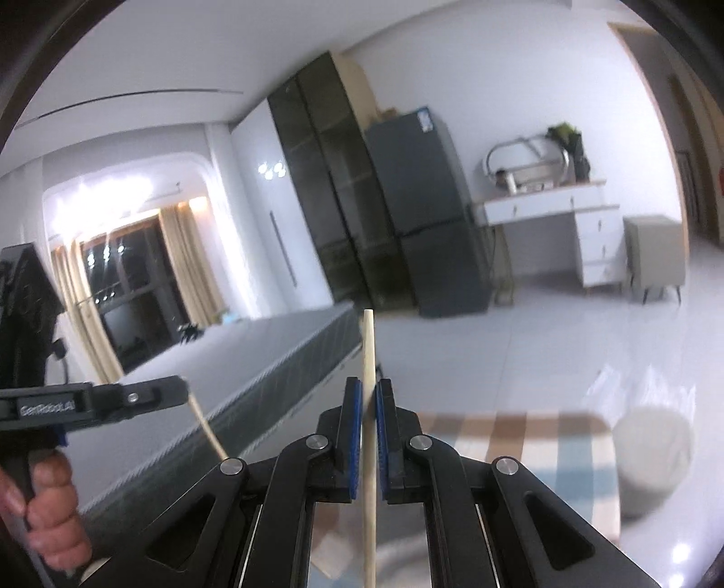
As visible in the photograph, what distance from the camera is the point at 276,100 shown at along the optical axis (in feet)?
6.108

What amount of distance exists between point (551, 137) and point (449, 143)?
77.2cm

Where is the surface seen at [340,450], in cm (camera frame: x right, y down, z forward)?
(-0.9, 4.2, 7.8)

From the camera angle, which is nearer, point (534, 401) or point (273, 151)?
point (534, 401)

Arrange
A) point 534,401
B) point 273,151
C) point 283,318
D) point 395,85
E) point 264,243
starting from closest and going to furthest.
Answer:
point 534,401 → point 283,318 → point 395,85 → point 273,151 → point 264,243

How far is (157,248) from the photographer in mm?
3269

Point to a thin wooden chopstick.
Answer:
(369, 344)

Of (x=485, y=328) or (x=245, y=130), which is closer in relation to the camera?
(x=485, y=328)

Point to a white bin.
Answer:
(652, 457)

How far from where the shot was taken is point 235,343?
126.7cm

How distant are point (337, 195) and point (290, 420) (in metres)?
1.726

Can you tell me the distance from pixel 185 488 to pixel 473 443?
73.3 centimetres

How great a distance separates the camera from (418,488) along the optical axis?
64 millimetres

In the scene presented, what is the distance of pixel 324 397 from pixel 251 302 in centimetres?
202.8

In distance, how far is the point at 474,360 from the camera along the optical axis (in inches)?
51.60

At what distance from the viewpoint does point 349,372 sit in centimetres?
113.6

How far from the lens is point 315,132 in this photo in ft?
6.097

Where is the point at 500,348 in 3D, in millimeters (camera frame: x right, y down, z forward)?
(686, 175, 1330)

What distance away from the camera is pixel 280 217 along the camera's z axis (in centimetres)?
238.9
